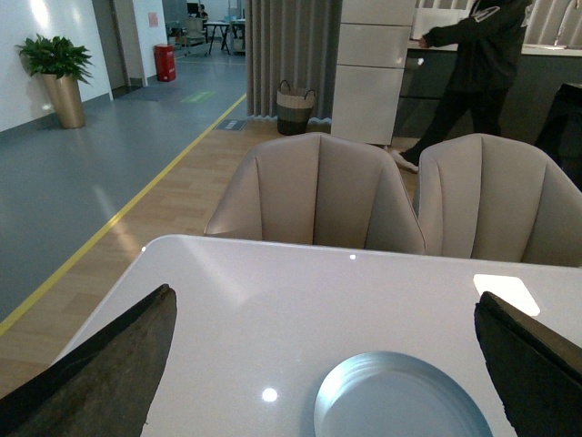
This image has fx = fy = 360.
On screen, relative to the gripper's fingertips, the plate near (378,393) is lower.
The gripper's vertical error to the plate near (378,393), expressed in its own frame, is 343 mm down.
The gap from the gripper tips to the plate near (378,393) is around 415 mm.
